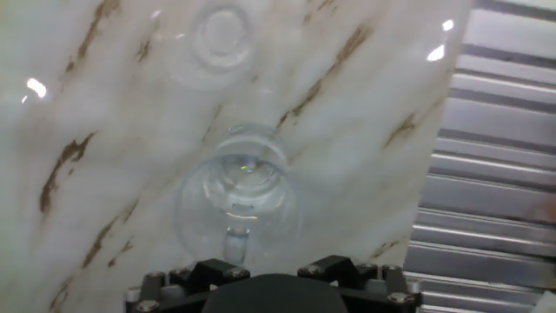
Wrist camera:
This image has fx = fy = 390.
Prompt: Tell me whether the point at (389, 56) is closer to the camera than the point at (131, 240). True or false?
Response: true

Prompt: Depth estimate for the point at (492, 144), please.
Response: roughly 15 inches

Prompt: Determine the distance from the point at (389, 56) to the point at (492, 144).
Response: roughly 5 inches

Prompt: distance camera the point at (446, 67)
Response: roughly 14 inches

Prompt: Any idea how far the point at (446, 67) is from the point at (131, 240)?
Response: roughly 14 inches

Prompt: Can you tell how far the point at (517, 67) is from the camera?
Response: roughly 14 inches

